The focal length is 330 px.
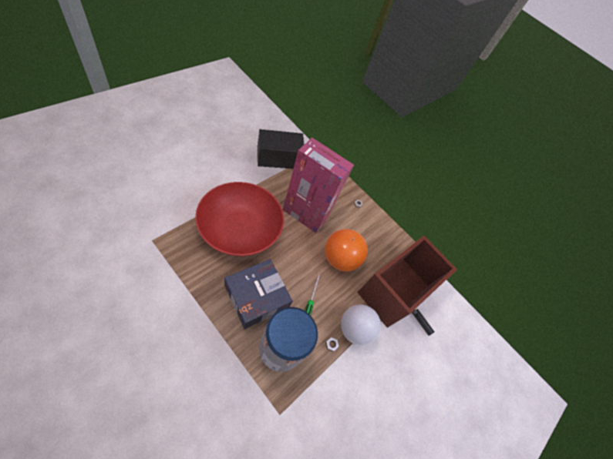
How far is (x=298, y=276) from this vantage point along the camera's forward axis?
62.6 cm

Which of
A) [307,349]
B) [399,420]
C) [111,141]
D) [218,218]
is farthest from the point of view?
[111,141]

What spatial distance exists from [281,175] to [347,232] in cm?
22.0

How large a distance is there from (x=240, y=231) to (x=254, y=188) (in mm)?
90

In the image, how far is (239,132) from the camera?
30.65 inches

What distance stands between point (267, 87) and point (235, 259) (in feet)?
6.206

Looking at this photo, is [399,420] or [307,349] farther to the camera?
[399,420]

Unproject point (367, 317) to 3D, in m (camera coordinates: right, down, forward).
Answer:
(0.099, 0.143, 0.542)

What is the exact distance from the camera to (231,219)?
0.653m

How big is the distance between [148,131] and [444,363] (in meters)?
0.755

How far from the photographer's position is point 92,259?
0.563m

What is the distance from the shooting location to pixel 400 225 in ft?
6.111

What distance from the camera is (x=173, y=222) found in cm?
62.9

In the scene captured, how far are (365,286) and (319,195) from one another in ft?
0.605

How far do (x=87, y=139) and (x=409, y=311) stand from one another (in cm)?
70.3

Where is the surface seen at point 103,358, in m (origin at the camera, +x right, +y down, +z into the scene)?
(-0.300, 0.191, 0.495)

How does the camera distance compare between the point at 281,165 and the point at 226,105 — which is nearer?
the point at 281,165

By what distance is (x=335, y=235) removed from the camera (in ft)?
2.021

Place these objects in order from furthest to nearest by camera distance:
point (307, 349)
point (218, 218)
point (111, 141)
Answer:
1. point (111, 141)
2. point (218, 218)
3. point (307, 349)

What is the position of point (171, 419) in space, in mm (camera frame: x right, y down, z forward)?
(-192, 270, 475)

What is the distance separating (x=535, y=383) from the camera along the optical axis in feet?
2.026

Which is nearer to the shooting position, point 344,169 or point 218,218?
point 344,169

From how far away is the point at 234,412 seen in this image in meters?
0.495
